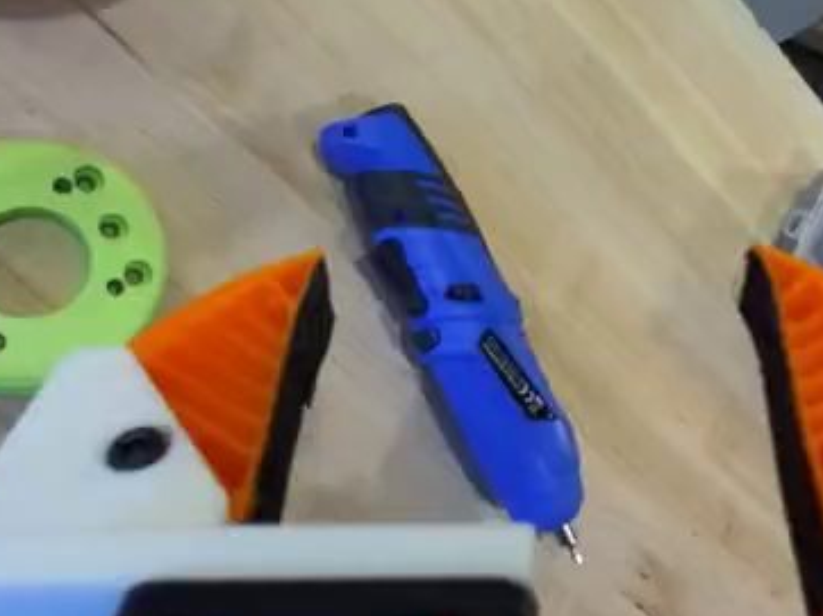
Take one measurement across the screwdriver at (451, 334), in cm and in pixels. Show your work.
Physical size ≈ 5.2 cm
Edge pixels: (409, 354), (518, 304)
Size in the image = √((518 - 409)² + (354 - 304)²) = 120 px
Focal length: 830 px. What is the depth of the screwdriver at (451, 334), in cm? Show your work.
Distance from the camera = focal length · physical size / size in the image = 830 · 5.2 / 120 = 36.0 cm
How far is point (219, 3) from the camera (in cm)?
35.6
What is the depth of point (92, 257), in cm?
29.4
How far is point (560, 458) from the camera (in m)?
0.366
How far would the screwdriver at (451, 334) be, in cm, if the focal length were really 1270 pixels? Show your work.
Distance from the camera = focal length · physical size / size in the image = 1270 · 5.2 / 120 = 55.0 cm
